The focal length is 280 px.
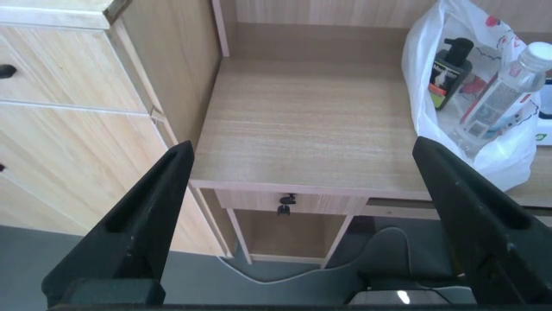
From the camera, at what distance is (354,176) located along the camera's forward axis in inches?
19.08

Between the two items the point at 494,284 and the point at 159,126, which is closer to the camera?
the point at 494,284

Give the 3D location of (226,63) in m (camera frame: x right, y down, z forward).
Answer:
(-0.105, -0.221, 0.647)

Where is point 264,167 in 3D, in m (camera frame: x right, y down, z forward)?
(-0.015, 0.009, 0.494)

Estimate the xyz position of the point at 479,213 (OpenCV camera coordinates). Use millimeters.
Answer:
(63, 16, 87)

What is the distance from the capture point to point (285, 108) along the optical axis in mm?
571

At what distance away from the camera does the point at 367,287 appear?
104.8cm

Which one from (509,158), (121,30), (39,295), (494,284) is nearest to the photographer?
(494,284)

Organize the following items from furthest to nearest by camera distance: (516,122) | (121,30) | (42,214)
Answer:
(42,214)
(516,122)
(121,30)

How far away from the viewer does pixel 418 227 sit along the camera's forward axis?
46.23 inches

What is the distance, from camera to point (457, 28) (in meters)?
0.55

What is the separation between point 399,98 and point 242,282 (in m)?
0.83

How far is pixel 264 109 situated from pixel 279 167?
13.9 cm

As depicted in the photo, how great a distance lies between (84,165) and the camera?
572 mm

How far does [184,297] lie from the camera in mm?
1035

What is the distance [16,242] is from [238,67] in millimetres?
1230

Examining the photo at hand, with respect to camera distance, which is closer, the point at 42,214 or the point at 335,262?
the point at 42,214

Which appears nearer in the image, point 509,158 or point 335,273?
point 509,158

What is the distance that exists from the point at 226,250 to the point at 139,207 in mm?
979

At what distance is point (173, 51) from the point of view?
448 millimetres

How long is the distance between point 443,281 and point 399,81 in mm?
835

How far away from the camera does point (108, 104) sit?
407mm

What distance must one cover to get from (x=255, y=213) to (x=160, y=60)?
75.2cm
